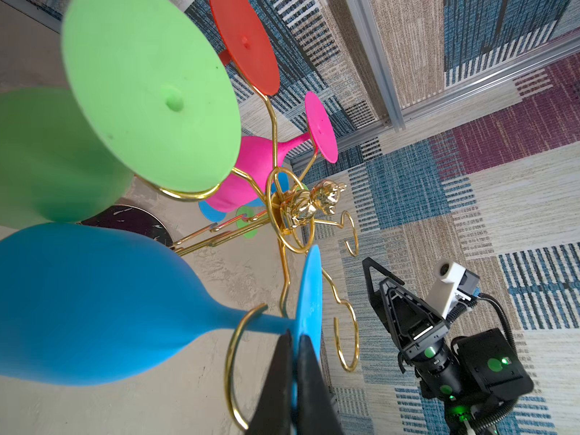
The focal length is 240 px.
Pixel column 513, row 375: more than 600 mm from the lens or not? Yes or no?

No.

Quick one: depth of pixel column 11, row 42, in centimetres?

30.6 cm.

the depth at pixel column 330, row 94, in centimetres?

62.6 cm.

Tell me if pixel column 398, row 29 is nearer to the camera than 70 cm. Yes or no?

Yes.

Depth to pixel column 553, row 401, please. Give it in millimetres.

511 mm.

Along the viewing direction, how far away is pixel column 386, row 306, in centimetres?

30.8 cm.

